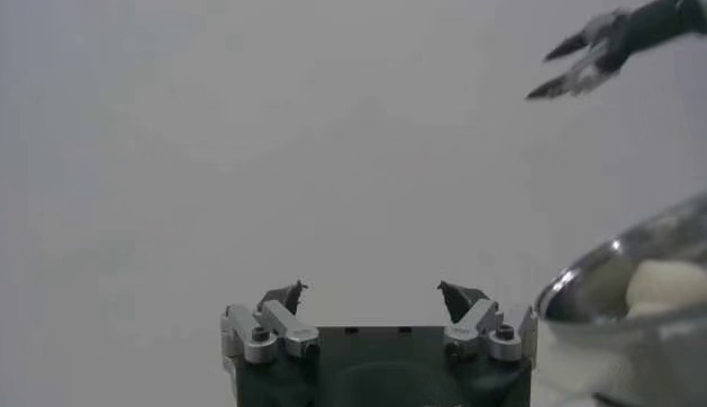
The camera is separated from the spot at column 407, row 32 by 731mm.
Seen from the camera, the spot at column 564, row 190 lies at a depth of 674mm.
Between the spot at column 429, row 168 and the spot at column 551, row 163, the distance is 226mm.
